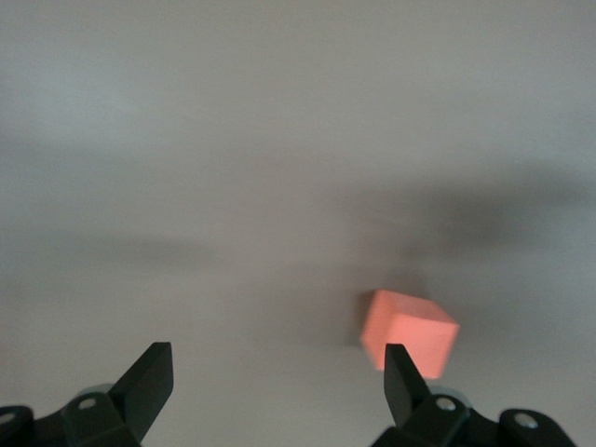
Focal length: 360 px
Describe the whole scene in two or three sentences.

Two black gripper fingers reach in from the bottom edge of the photo, over a plain grey surface with soft shadows. A coral-coloured block is near the tip of the right finger, which hides a small part of it. The rest of the surface looks empty.

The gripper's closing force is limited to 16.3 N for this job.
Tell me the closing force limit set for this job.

The closing force limit is 16.3 N.

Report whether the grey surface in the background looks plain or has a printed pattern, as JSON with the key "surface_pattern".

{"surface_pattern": "plain"}

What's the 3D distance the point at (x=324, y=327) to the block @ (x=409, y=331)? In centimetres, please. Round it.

10

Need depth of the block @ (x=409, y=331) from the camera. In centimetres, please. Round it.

33

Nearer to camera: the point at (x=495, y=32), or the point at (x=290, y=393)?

point at (x=495, y=32)

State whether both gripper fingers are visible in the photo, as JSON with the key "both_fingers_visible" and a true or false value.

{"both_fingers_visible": true}

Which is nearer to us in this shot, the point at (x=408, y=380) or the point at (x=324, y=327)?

point at (x=408, y=380)

